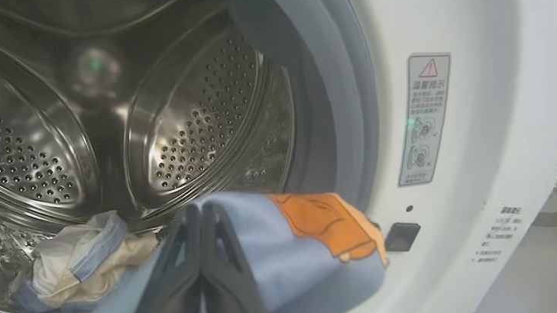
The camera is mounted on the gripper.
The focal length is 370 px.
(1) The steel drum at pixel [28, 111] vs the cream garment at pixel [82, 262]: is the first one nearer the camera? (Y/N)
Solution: N
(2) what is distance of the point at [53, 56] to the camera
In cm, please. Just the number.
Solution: 43.8
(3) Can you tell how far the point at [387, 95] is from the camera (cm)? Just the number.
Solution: 22.1
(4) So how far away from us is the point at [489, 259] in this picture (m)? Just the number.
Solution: 0.294
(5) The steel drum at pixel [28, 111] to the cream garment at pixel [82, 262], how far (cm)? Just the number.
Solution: 28.6
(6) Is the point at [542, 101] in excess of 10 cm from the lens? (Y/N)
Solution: Y
